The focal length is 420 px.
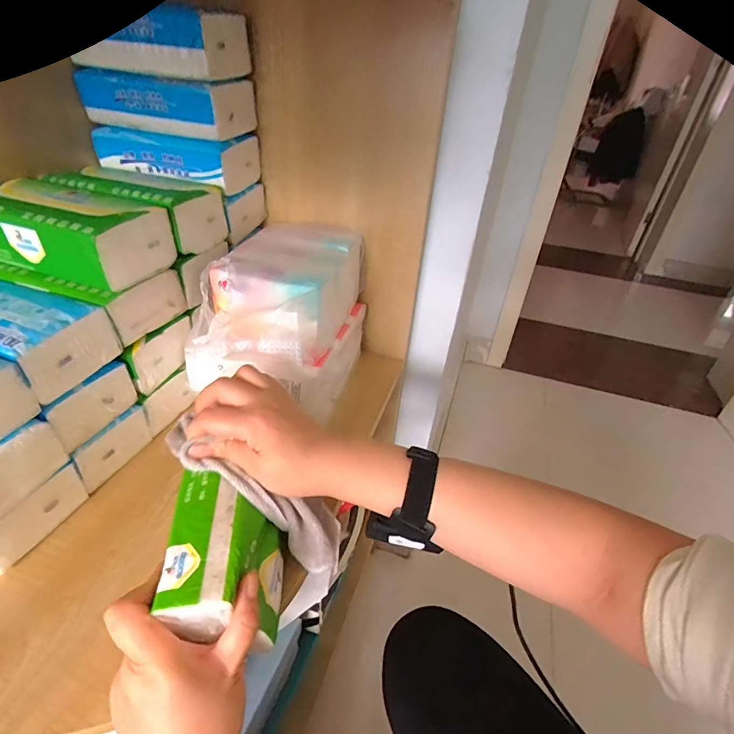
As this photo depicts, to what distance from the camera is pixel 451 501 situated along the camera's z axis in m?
0.315

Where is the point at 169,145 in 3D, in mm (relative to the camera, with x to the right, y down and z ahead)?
(-226, -254, 476)

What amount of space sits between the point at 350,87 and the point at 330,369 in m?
0.326

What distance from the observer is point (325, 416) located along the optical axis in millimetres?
468

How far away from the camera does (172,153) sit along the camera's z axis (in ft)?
1.564

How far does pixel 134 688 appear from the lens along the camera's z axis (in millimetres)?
243

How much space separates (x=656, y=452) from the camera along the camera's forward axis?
1442mm

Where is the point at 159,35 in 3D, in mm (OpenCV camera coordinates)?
(-206, -329, 412)

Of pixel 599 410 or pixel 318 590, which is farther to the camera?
pixel 599 410

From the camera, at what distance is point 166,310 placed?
0.436m

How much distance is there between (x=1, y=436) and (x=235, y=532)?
18.8 cm

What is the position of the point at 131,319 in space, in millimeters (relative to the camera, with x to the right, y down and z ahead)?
(-225, -45, 395)

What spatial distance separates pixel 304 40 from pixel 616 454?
1.604m

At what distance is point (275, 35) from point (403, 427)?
56.4cm

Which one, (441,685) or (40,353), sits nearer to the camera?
(40,353)

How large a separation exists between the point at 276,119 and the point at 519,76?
3.030 ft

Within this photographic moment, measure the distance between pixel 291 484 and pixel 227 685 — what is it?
130 millimetres

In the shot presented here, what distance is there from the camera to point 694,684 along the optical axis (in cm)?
22.0

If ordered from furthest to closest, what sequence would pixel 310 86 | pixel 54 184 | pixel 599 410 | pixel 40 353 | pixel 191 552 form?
pixel 599 410 > pixel 310 86 > pixel 54 184 > pixel 40 353 > pixel 191 552

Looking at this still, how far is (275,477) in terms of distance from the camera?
1.074 ft

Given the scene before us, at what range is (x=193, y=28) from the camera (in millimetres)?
398

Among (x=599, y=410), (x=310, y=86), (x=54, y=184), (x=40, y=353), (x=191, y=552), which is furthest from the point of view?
(x=599, y=410)

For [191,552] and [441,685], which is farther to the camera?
[441,685]
